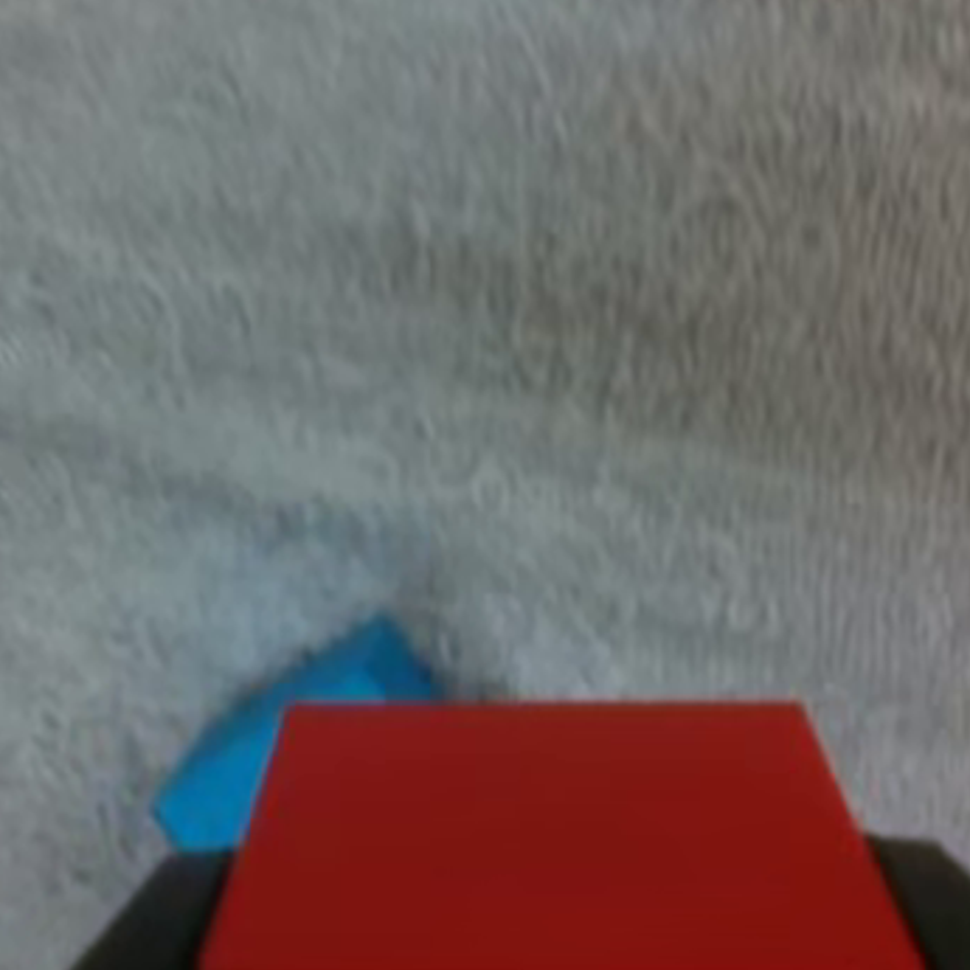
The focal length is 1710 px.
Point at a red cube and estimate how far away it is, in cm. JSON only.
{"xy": [577, 920], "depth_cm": 9.7}
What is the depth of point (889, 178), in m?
0.274
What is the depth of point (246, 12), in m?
0.272
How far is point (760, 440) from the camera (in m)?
0.283
